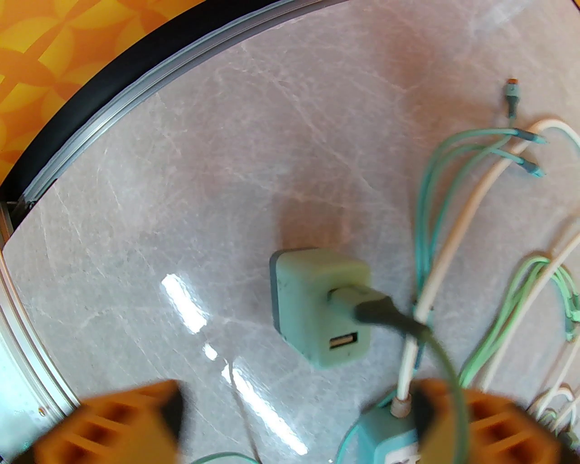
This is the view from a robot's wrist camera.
Looking through the camera, the spot at pixel (x=495, y=101) is about 14.7 centimeters away.
Measured in 3D, the distance from the spot at pixel (x=495, y=101) to the spot at pixel (x=424, y=401) is 18.6 centimeters.
Comparing the spot at pixel (x=115, y=209) with the spot at pixel (x=495, y=433), the object at greater depth is the spot at pixel (x=115, y=209).
Of the spot at pixel (x=424, y=401) and the spot at pixel (x=241, y=244), the camera is closer to the spot at pixel (x=424, y=401).
Judging by eye, the spot at pixel (x=327, y=58) is 14.6 centimeters from the camera.
